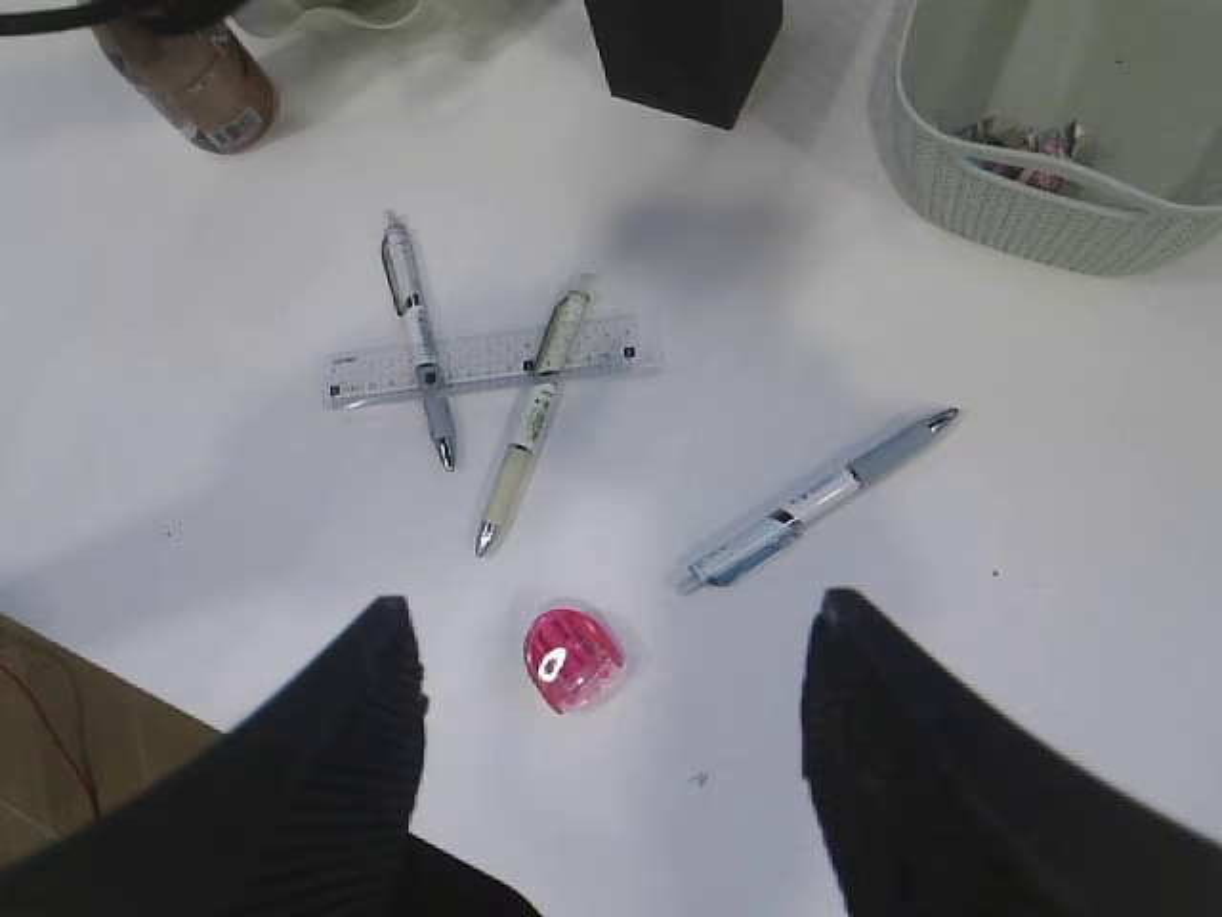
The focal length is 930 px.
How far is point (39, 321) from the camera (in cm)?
53.1
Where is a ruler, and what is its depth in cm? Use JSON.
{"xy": [371, 377], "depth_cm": 47.2}
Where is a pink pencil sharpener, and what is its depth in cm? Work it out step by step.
Location: (575, 658)
Edges: (537, 622), (600, 691)
Apparent size = √((600 − 537)² + (691 − 622)²) = 93 px
Real size ≈ 4.0 cm
Distance = focal length × real size / apparent size = 930 × 4.0 / 93 = 40.0 cm
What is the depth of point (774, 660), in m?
0.407
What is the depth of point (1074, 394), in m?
0.417
